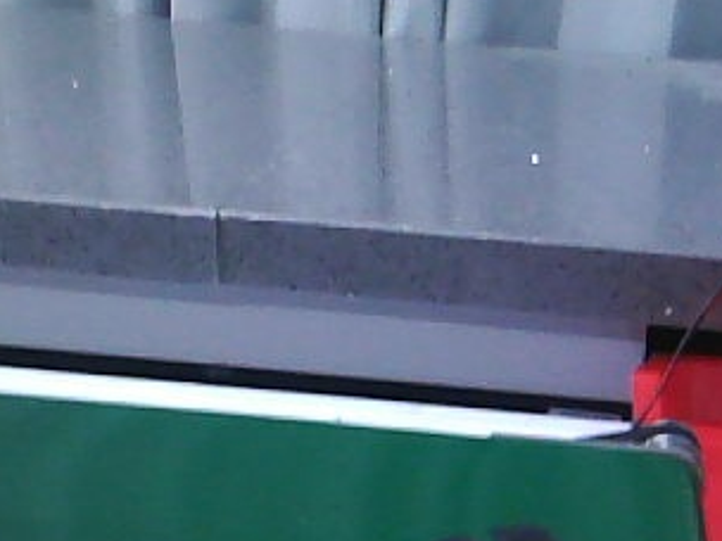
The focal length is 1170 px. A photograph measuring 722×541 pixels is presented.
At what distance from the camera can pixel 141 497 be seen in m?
0.39

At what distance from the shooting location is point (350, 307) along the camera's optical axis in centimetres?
60.6

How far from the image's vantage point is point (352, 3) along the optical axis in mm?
1164

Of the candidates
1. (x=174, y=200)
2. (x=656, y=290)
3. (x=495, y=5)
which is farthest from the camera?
(x=495, y=5)

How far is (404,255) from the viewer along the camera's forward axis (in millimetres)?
579

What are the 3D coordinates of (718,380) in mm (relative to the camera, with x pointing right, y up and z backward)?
(180, -55, -573)

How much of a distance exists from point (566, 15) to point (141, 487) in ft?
2.86

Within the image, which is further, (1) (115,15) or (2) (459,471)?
(1) (115,15)

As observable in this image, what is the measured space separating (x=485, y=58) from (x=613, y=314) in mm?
550

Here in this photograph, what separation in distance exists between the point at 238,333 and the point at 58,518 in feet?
0.83

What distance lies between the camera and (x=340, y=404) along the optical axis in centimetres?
61.1

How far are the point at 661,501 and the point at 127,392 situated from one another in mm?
325

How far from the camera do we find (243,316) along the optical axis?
622 millimetres

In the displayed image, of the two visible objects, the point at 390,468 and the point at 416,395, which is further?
the point at 416,395

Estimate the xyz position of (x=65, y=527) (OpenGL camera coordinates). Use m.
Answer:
(-0.091, -0.080, -0.374)

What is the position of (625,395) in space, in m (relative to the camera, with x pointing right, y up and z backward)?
(0.138, -0.065, -0.597)

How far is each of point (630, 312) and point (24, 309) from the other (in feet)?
1.05

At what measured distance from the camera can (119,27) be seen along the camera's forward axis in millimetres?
1131

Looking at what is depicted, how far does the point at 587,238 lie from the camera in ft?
1.87

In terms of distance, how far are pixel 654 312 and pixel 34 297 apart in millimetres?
326

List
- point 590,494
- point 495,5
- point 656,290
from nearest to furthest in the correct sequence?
point 590,494 < point 656,290 < point 495,5

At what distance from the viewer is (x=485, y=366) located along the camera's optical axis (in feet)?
1.99
